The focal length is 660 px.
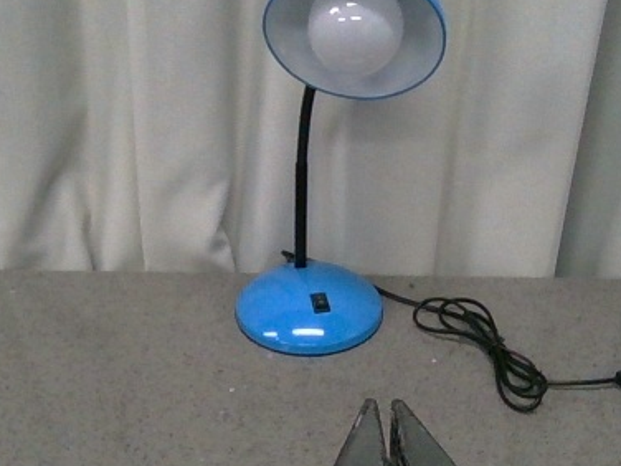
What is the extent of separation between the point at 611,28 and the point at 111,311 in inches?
20.97

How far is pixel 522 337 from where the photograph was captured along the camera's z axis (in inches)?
23.32

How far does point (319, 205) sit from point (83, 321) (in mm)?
251

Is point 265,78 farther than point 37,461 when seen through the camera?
Yes

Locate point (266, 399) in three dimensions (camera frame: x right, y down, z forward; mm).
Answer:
(-35, 133, 519)

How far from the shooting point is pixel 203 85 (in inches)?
23.50

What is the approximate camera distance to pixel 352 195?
2.133 ft

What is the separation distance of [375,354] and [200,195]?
23.0 cm

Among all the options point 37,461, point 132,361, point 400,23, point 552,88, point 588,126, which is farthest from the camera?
point 588,126

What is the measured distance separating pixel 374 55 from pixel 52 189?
41.4 cm

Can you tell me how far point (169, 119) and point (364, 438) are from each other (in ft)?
1.803

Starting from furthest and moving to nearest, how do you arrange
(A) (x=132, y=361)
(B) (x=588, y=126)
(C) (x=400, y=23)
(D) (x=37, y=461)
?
(B) (x=588, y=126)
(A) (x=132, y=361)
(D) (x=37, y=461)
(C) (x=400, y=23)

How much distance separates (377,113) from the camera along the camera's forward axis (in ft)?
2.016

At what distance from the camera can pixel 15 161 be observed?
2.102 feet

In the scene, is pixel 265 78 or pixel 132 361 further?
pixel 265 78

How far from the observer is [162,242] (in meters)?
0.675

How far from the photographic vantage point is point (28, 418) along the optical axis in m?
0.498

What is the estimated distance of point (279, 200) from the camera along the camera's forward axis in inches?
25.97

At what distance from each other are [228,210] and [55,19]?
23.5 cm

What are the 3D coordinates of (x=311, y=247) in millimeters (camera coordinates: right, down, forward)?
(1, 15, 679)

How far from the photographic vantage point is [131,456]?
1.519ft

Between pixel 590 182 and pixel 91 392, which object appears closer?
pixel 91 392

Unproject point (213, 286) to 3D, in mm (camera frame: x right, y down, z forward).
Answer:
(-98, 55, 668)
